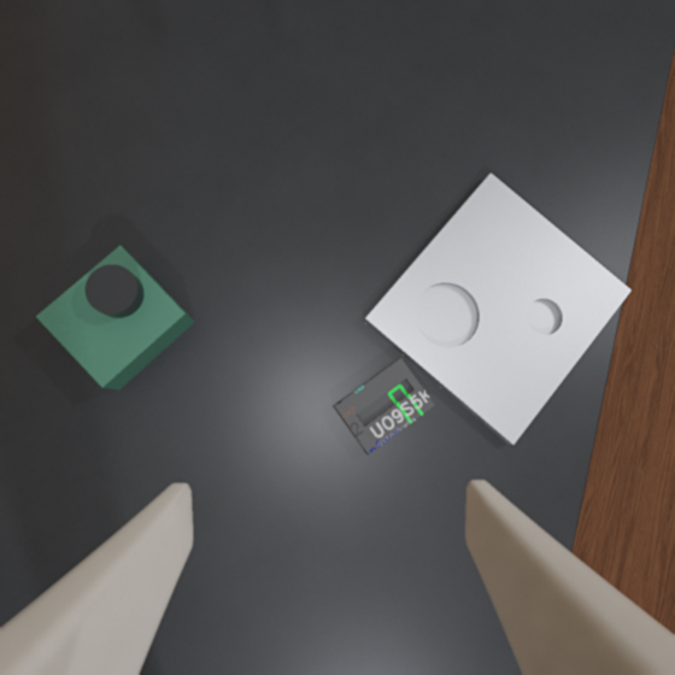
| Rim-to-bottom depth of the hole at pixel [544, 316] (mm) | 6 |
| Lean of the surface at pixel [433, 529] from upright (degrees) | 90 |
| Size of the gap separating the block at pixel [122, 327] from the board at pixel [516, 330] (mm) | 130 |
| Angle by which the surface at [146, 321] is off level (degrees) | 0 |
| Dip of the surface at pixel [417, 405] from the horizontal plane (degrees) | 0 |
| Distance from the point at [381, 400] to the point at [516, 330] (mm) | 120 |
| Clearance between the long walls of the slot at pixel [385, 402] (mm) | 11 |
